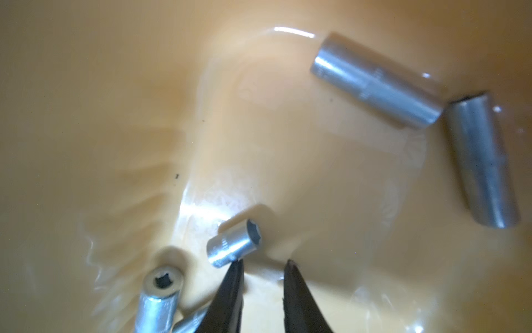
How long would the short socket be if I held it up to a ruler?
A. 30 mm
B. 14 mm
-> A
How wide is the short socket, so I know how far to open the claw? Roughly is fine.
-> 14 mm
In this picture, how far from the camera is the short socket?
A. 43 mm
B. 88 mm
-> B
